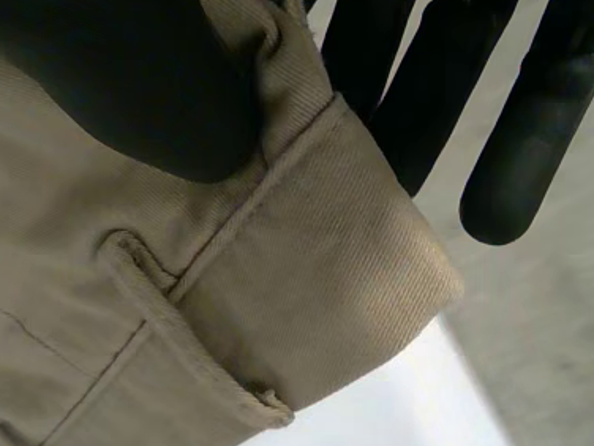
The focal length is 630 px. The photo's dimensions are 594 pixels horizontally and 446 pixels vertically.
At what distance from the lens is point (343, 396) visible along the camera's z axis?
547 millimetres

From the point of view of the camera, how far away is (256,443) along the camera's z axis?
44.7 cm

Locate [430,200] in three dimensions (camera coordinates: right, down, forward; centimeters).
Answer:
(16.6, -2.9, 77.4)

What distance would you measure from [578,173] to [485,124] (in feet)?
0.392

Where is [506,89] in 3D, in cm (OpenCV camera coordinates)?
(24.1, -15.4, 71.1)

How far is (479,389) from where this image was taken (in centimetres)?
74.9

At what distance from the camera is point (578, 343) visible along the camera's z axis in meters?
0.685

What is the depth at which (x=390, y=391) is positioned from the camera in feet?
1.990

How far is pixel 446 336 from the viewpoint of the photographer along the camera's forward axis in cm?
76.2

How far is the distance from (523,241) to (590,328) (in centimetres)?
11.8

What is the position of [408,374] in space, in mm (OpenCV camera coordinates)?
(116, 157, 646)

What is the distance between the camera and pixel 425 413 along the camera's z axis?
633mm

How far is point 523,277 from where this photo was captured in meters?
0.715

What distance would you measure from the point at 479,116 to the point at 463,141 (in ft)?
0.114

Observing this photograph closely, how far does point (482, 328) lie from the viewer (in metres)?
0.747
